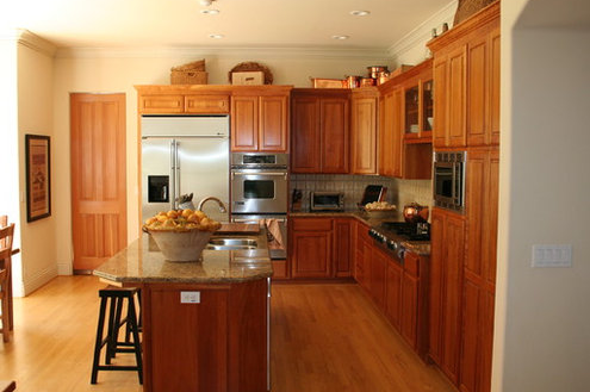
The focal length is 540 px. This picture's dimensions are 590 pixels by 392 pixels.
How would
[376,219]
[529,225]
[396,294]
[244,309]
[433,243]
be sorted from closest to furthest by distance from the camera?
[529,225] → [244,309] → [433,243] → [396,294] → [376,219]

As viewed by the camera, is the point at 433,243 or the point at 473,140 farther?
the point at 433,243

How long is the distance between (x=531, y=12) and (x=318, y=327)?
3362 millimetres

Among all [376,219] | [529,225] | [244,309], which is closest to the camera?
[529,225]

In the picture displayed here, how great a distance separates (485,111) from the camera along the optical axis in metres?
3.04

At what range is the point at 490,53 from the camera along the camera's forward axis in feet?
9.80

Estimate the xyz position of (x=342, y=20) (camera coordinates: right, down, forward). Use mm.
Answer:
(476, -1754, 5396)

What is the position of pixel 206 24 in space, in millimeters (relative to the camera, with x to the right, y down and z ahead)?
(-910, -1770, 5527)

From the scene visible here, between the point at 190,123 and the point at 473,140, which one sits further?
the point at 190,123

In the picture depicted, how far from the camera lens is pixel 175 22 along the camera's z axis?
17.7 ft

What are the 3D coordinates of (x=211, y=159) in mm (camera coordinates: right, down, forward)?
(-978, -433, 6298)

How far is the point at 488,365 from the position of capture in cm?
300

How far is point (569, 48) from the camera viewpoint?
2.61 m

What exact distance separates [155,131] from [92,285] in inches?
77.7

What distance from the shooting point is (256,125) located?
6.33 metres

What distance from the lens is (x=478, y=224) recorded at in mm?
3133

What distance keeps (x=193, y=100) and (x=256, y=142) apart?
2.91 feet

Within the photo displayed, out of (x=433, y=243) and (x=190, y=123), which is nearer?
(x=433, y=243)

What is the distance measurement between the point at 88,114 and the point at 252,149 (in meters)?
2.20

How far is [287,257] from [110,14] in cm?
328

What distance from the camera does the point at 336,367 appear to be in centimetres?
406

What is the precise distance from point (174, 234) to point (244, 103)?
3.35 metres

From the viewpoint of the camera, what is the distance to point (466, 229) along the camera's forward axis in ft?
10.8
